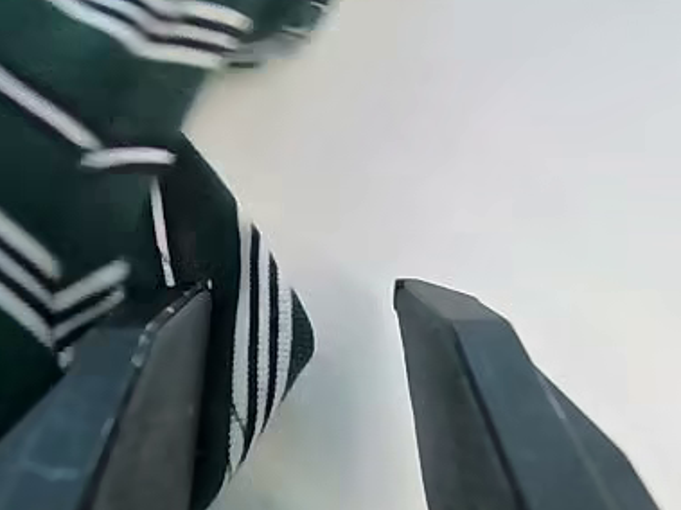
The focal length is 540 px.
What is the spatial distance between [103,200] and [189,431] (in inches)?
1.51

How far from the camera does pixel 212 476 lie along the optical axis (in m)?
0.090

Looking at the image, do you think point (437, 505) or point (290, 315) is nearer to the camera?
point (437, 505)

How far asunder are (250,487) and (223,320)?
30mm

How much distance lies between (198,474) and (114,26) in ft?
0.252

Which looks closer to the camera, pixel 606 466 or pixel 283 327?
pixel 606 466

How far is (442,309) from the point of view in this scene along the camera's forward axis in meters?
0.079

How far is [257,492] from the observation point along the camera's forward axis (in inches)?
3.61

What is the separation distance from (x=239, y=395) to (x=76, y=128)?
0.168 feet

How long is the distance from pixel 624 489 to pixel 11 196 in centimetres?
8.8

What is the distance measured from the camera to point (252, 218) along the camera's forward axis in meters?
0.116

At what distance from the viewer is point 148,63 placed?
9.1 cm

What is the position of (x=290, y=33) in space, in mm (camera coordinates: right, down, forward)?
(-13, -57, 145)

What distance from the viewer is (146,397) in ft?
0.215

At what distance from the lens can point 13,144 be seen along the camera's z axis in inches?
3.15

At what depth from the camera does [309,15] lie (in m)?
0.147

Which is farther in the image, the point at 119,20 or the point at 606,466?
the point at 119,20

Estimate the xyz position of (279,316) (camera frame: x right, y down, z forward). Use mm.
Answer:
(-11, 11, 97)

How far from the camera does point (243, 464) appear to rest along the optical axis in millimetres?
86

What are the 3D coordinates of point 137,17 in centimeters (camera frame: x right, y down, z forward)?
(-3.4, -4.0, 9.2)

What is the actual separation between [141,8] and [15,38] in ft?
0.068
